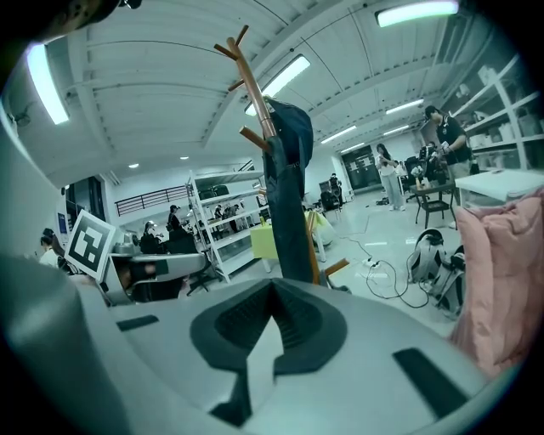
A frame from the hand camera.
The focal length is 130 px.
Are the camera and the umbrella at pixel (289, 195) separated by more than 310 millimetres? No
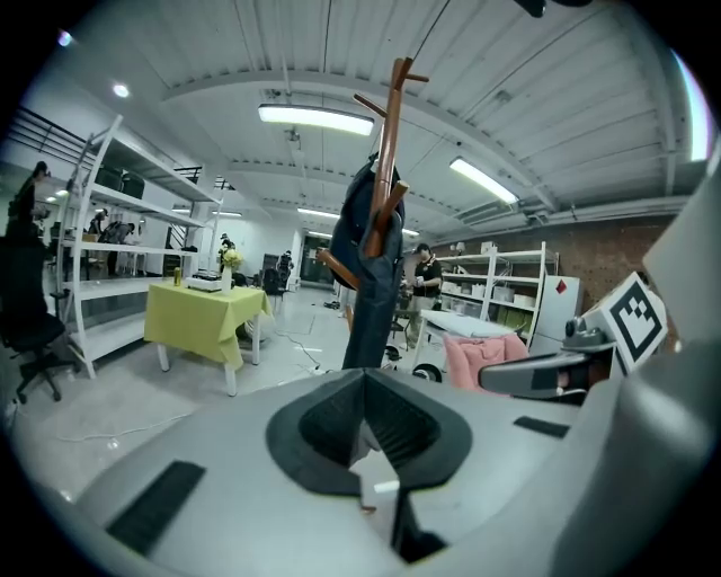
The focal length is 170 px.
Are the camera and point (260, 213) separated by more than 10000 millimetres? No
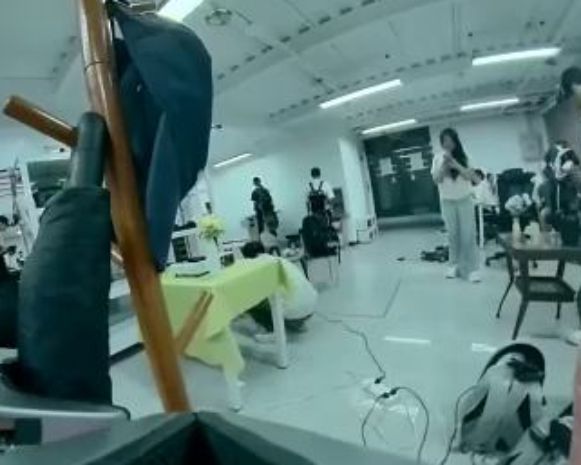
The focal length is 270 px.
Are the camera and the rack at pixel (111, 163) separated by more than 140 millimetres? Yes
